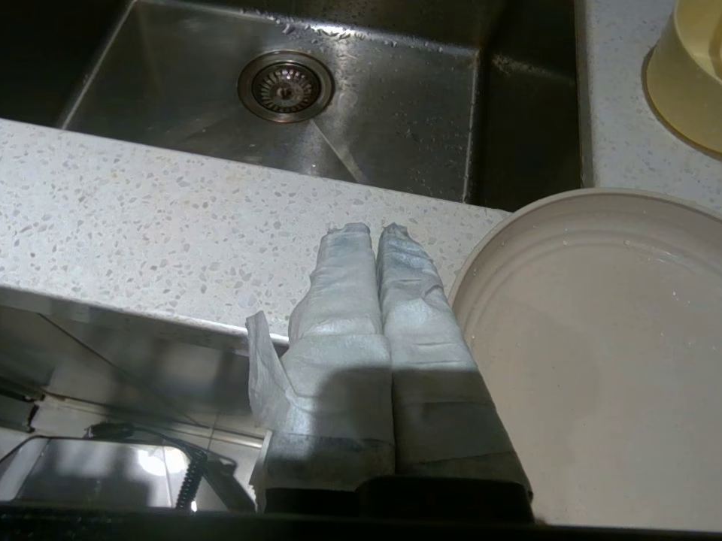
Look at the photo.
Report the depth value at the plate at [630, 361]. [cm]
Answer: Maybe 23.1 centimeters.
Give me the range from the camera to the spot at [262, 200]. [cm]
Answer: Roughly 26.3 centimeters from the viewpoint.
What's the distance to the spot at [190, 335] from the camera position, in cm?
Answer: That's 24.0 centimeters.
Tell me the distance between the camera and the spot at [73, 64]. [cm]
Answer: The spot at [73, 64] sits about 52.4 centimeters away.
which is deeper the spot at [609, 520] or the spot at [271, 288]
Answer: It's the spot at [271, 288].
Checking: how far is the spot at [685, 418] from my camera right now, in cm?
Answer: Roughly 22.2 centimeters.
Tell me the distance from the viewpoint to the spot at [660, 426]. [cm]
Answer: Around 21.9 centimeters.
